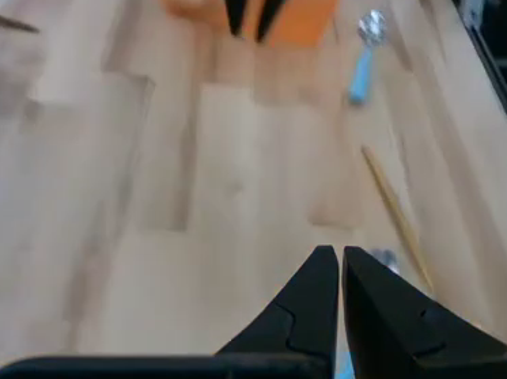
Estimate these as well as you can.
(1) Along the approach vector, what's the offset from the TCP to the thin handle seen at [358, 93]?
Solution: 0.334 meters
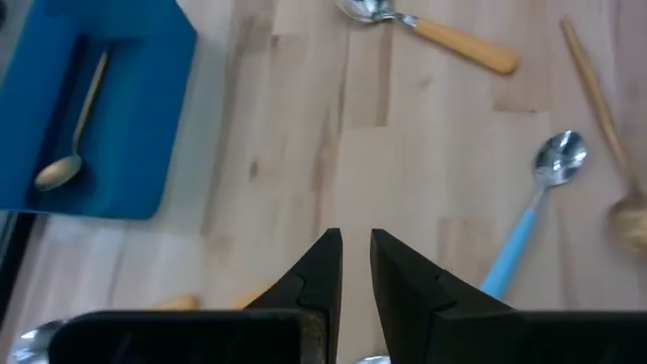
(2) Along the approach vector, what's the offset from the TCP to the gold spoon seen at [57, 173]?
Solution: 0.241 meters
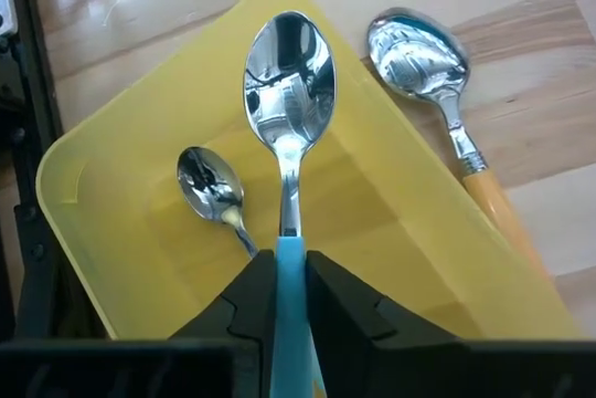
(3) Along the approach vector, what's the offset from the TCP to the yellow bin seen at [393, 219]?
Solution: 0.068 meters
